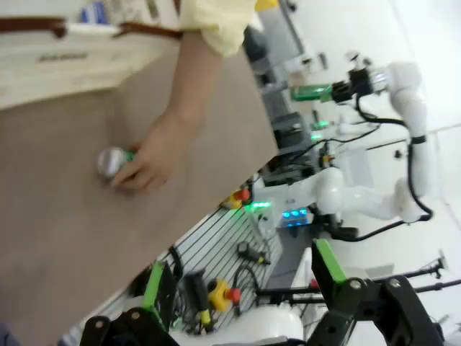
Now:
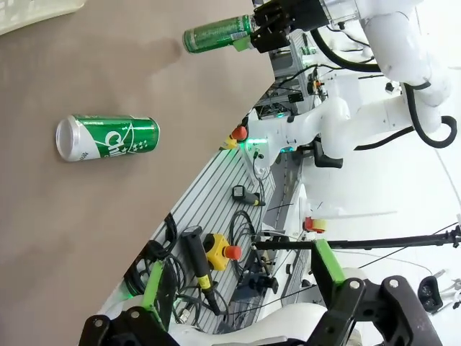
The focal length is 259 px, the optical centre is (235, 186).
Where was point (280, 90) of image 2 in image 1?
[294, 166]
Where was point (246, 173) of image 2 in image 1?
[252, 233]
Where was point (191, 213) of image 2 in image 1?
[197, 258]
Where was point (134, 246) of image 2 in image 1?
[145, 259]
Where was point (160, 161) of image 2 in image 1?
[171, 202]
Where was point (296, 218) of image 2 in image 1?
[302, 280]
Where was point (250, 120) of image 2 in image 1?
[256, 187]
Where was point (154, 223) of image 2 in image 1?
[162, 247]
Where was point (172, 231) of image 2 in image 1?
[179, 268]
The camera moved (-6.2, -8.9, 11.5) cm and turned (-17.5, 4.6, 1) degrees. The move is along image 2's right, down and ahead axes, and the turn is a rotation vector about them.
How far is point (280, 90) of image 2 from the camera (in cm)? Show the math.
Same point in image 1: (294, 166)
Lens distortion: too large to triangulate
Depth by eye ≈ 281.4 cm
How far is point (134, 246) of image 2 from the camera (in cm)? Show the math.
Same point in image 1: (145, 259)
Lens distortion: too large to triangulate
Depth by eye ≈ 35.4 cm
